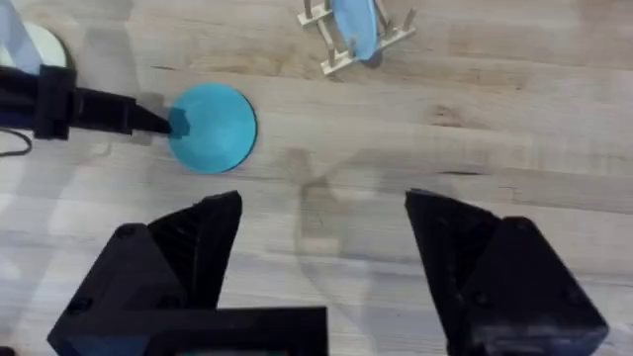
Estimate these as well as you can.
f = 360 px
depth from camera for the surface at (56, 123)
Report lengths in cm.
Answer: about 32.2 centimeters
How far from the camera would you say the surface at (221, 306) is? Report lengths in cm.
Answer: about 46.5 centimeters
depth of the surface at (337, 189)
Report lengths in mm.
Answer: about 463 millimeters
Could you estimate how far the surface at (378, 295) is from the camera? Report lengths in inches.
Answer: about 18.1 inches
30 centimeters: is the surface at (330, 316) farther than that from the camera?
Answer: yes
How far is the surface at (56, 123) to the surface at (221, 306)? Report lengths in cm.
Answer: about 28.0 centimeters
